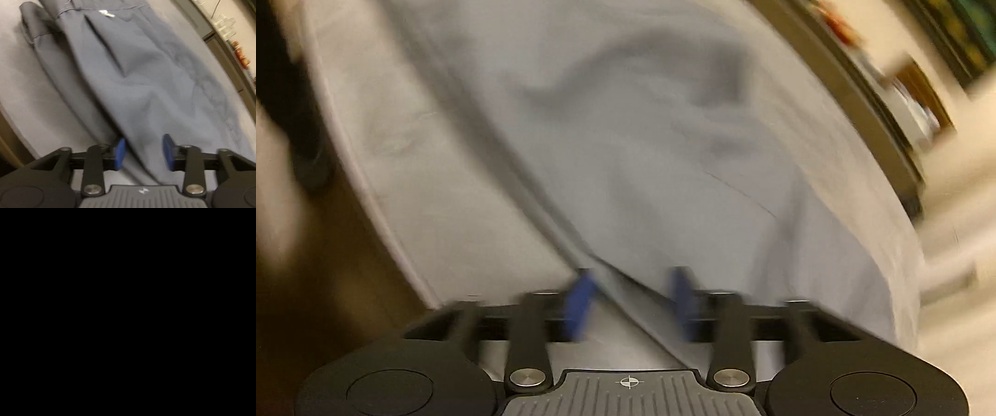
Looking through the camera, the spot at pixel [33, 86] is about six inches away.
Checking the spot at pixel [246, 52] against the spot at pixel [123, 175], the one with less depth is the spot at pixel [123, 175].
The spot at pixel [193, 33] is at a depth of twenty-two inches.
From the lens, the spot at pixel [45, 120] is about six inches away.
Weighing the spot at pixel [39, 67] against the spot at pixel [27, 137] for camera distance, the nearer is the spot at pixel [27, 137].
